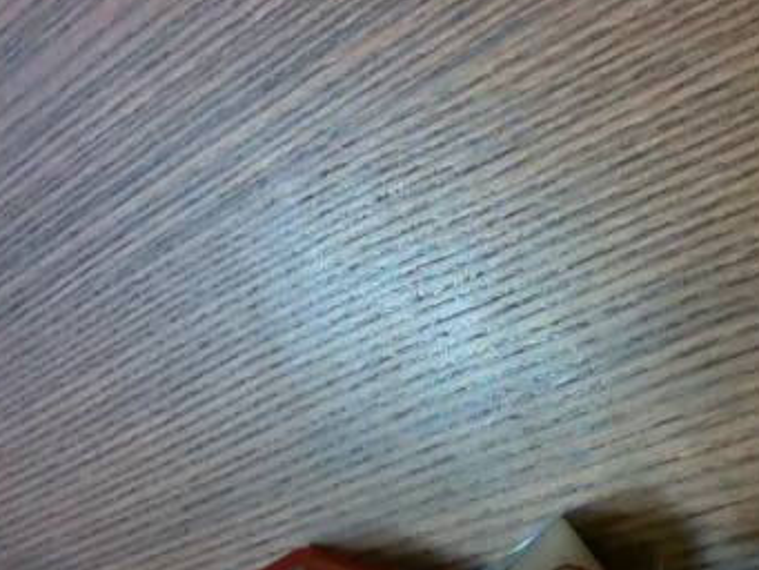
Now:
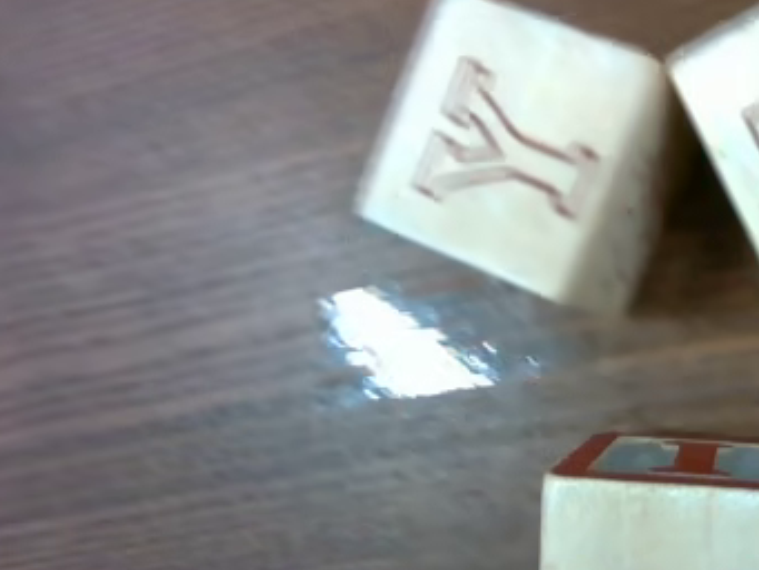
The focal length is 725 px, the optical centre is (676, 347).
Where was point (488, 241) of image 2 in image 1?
out of view
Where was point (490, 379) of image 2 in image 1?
out of view
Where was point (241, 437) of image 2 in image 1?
out of view
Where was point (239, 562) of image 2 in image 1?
out of view
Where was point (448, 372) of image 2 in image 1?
out of view
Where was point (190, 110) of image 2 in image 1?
out of view
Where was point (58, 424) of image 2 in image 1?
out of view
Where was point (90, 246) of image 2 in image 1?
out of view
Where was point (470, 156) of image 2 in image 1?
out of view
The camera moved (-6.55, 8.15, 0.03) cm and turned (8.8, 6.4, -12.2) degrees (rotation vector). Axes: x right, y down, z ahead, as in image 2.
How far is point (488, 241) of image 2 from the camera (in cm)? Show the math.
Match in image 1: out of view, so can't triangulate
Estimated depth ≈ 8.5 cm
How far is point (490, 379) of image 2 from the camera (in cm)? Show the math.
Match in image 1: out of view, so can't triangulate
Estimated depth ≈ 11.7 cm
